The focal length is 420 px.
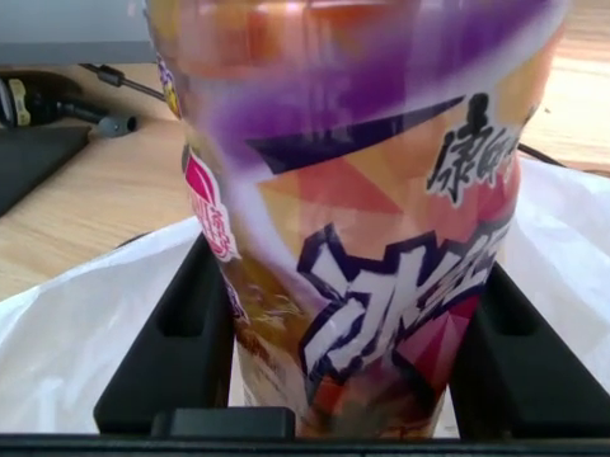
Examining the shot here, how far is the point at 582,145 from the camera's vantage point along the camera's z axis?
14.54 inches

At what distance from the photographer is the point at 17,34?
298 millimetres

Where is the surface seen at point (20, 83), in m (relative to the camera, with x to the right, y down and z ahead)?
(-0.329, -0.169, 0.461)

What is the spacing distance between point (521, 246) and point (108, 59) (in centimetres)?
30.5

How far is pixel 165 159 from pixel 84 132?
0.11m

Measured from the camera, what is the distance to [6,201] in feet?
1.04

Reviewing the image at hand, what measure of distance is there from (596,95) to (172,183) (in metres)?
0.38

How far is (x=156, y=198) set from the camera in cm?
33.5

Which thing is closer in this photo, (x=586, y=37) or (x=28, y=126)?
(x=586, y=37)

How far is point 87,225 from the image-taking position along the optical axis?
30.0cm

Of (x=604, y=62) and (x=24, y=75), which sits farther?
(x=24, y=75)

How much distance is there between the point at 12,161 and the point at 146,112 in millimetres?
169

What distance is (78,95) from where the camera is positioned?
1.619 ft

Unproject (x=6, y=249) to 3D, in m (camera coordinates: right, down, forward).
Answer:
(-0.206, 0.015, 0.276)

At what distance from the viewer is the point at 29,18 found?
293 mm

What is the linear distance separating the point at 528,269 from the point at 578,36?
276 mm

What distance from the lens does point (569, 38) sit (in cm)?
33.3

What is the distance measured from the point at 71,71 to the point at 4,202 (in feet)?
0.82

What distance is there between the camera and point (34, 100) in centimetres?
47.0

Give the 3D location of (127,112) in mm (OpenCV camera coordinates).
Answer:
(-220, -144, 498)
